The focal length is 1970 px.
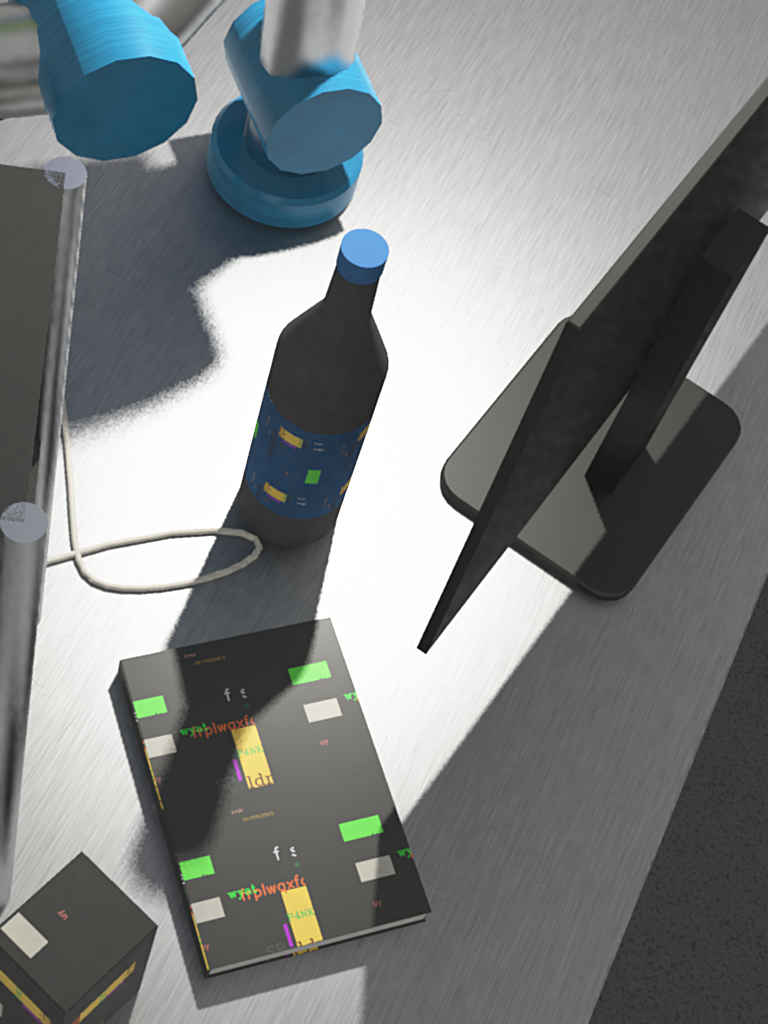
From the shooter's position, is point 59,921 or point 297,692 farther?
point 297,692

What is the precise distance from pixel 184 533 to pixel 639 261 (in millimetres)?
502

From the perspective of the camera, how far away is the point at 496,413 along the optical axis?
1.513 m

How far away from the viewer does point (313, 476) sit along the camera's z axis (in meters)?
1.347

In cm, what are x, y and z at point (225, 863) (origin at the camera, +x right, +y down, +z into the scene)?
(-10.3, 22.7, 127.6)

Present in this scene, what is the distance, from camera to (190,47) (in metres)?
1.658

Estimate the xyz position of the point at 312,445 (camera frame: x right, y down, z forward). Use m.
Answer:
(-0.048, -0.044, 1.314)

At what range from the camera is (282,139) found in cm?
148.8

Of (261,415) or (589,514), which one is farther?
(589,514)

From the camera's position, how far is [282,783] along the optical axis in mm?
1312

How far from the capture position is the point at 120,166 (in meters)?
1.578

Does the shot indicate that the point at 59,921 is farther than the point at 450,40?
No

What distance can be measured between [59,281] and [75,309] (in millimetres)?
483

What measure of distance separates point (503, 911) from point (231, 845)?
189mm

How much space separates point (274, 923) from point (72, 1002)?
0.188 metres

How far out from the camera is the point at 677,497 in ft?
4.941

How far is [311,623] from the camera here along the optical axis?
1378 millimetres
